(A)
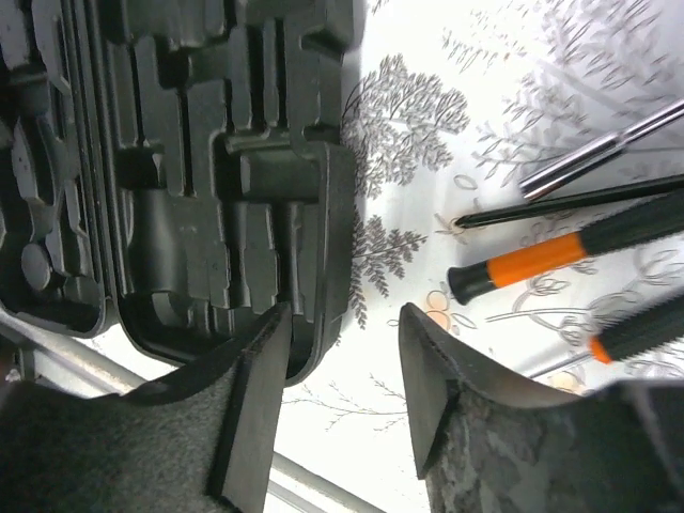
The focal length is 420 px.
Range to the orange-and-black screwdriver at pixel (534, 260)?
Around 146 mm

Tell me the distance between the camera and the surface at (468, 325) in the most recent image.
Around 176 mm

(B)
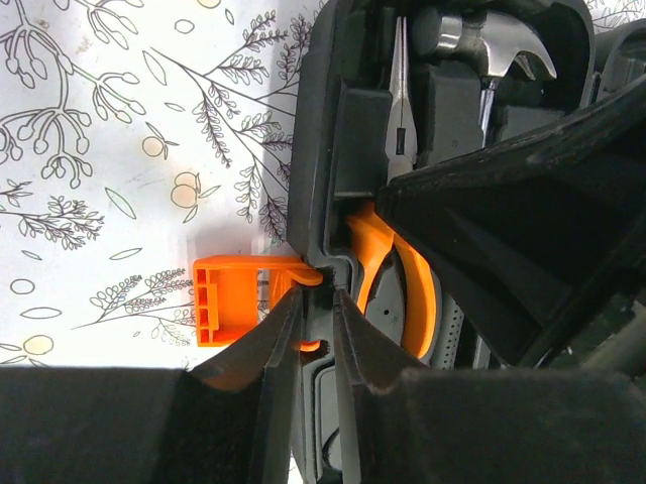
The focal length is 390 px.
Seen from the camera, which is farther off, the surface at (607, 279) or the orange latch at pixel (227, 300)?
The orange latch at pixel (227, 300)

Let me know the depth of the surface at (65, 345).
Around 141 mm

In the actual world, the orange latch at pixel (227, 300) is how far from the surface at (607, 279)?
Around 128 mm

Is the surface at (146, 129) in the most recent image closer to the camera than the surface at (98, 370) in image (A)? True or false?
True

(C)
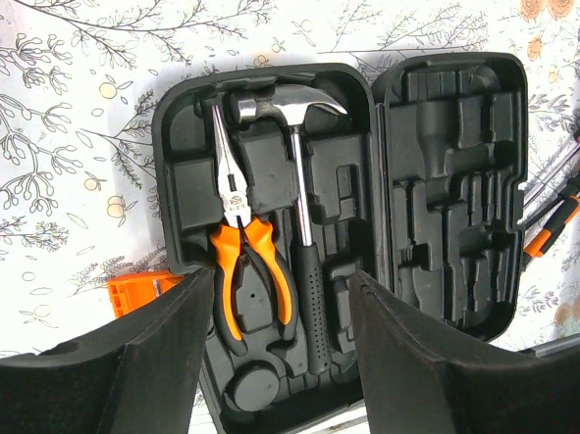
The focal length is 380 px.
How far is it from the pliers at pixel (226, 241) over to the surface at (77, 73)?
Around 124 mm

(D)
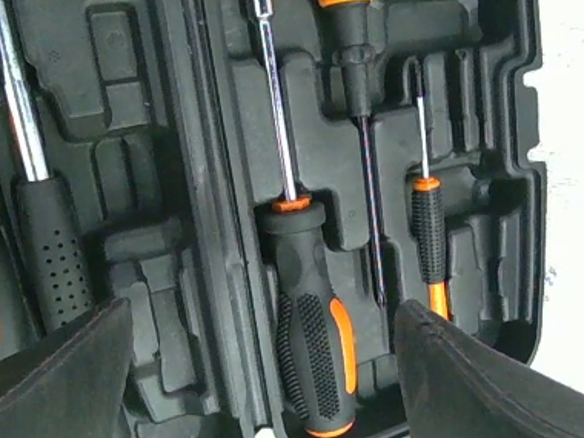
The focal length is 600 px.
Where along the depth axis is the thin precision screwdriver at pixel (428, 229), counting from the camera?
Around 256 mm

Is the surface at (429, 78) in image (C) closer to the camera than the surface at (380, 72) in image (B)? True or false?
False

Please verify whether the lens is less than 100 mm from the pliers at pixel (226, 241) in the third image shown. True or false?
False

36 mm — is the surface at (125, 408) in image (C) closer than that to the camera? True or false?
False

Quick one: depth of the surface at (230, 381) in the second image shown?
Around 66 mm

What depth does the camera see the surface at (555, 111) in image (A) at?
Around 148 mm

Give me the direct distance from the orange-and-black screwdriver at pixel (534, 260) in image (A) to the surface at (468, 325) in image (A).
Around 43 mm

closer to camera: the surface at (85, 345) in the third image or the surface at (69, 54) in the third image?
The surface at (85, 345) in the third image

